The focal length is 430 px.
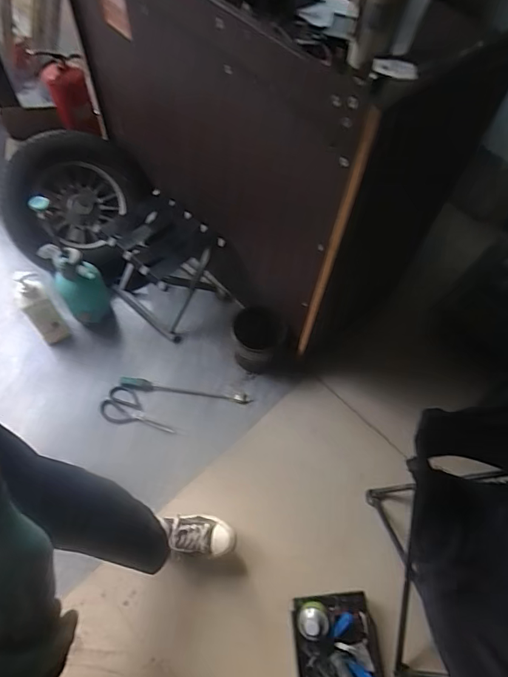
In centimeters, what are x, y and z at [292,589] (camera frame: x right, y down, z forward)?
(9.4, 61.6, 106.2)

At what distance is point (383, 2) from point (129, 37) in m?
0.635

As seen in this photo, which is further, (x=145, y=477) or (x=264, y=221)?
(x=264, y=221)

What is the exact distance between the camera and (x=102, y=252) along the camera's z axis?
1.406 m

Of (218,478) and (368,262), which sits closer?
(218,478)

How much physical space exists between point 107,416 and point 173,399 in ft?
0.639

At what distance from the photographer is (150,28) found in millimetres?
953

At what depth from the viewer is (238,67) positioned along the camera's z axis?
83.0cm

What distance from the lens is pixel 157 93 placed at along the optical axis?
1128 mm

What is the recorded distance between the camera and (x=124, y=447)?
1.248 meters

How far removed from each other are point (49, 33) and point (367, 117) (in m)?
1.735

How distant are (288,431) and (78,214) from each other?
959 millimetres

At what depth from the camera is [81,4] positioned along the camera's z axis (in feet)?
3.534

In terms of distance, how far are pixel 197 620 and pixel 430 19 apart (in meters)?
1.332

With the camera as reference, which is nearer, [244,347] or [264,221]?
[244,347]

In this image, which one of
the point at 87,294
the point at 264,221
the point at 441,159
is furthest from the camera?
the point at 264,221

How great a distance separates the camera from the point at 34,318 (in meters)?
1.323

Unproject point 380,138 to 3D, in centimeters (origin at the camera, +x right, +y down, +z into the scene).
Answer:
(30.5, -48.0, 104.1)

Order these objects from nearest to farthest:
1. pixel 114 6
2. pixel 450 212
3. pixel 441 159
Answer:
1. pixel 114 6
2. pixel 441 159
3. pixel 450 212

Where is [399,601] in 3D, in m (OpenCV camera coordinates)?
(0.348, 0.631, 1.036)

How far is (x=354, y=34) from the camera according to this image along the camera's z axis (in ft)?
2.372

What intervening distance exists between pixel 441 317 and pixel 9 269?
5.095 ft

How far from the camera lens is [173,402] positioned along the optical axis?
4.316 feet
